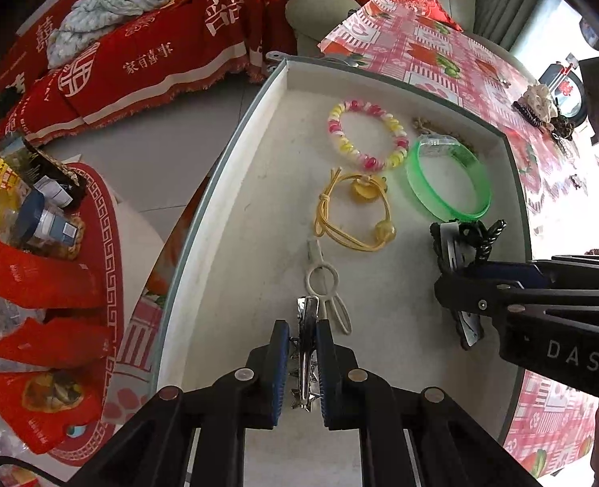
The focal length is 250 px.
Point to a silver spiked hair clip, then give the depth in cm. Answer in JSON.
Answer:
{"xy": [305, 351], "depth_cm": 12.0}

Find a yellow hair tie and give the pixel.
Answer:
(352, 214)

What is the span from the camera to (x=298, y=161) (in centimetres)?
16.3

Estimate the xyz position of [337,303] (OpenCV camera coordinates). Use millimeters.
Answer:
(21, 33, 132)

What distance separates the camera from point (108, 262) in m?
0.340

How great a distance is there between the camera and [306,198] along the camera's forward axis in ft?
0.504

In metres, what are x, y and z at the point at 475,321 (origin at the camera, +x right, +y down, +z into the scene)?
(0.109, 0.046, 0.119)

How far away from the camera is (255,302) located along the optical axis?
133 millimetres

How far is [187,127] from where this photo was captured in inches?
33.44

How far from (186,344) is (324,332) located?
0.079 metres

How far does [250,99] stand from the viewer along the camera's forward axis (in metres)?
0.893

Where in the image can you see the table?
(478, 73)

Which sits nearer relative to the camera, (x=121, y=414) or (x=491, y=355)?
(x=121, y=414)

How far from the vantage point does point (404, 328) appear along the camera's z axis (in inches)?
5.09

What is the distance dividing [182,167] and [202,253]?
0.821 m

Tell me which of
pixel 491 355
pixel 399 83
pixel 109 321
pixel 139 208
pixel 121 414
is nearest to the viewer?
pixel 121 414

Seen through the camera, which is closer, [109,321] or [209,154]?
[109,321]

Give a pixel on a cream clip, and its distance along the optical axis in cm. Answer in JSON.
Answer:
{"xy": [325, 286], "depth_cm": 13.5}

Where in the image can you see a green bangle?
(449, 182)

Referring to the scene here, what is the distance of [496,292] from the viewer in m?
0.086

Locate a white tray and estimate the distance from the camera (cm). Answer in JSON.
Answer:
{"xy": [237, 198], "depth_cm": 15.3}

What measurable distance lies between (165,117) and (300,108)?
101.1 cm
